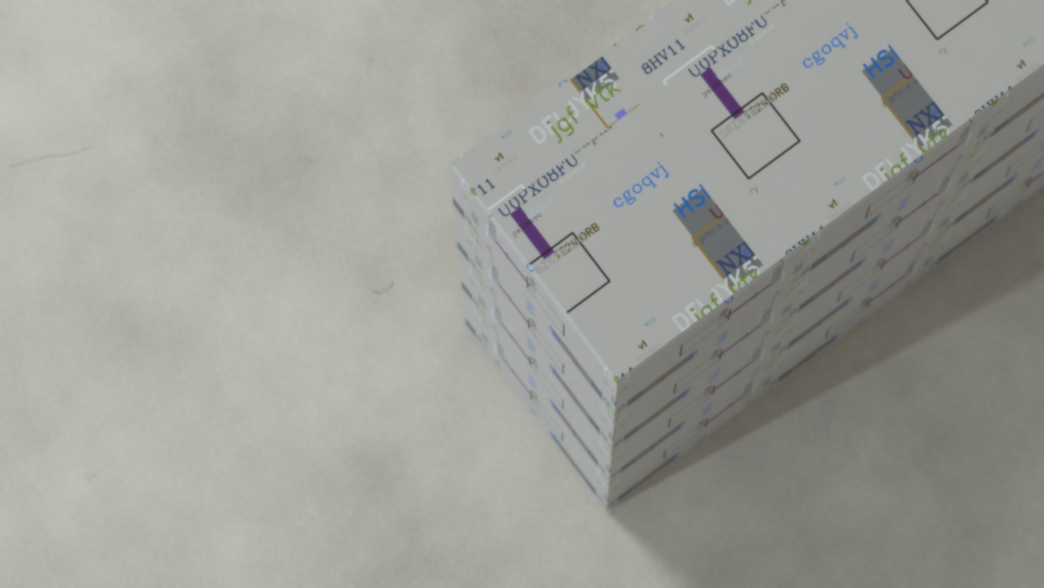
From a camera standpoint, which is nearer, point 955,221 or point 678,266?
point 678,266

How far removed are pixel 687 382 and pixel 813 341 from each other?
0.10 m

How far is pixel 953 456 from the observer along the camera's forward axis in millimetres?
1187

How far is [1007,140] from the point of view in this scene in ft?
3.50

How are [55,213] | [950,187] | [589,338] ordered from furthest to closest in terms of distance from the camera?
[55,213]
[950,187]
[589,338]

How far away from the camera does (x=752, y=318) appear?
104.2cm

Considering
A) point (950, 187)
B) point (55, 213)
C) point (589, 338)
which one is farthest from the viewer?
point (55, 213)

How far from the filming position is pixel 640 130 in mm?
999

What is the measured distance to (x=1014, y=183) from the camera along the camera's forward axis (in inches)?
45.34

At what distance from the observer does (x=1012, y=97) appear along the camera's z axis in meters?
1.01

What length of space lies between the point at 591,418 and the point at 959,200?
106 mm

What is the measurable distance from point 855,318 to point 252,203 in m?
0.16

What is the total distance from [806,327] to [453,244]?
4.52 inches

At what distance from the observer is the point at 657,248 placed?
99.5 centimetres

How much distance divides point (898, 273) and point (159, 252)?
0.627 feet

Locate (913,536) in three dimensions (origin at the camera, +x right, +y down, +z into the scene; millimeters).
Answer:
(99, 61, 1183)

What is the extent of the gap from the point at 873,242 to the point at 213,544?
21.0cm

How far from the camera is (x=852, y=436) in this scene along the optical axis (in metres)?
1.19

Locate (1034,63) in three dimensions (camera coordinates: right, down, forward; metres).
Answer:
(0.110, -0.049, 1.001)

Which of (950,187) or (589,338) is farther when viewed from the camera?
(950,187)

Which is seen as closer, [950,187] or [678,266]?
[678,266]

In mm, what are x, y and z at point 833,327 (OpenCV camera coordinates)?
(77, 8, 1162)

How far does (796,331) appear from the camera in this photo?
111.8 centimetres
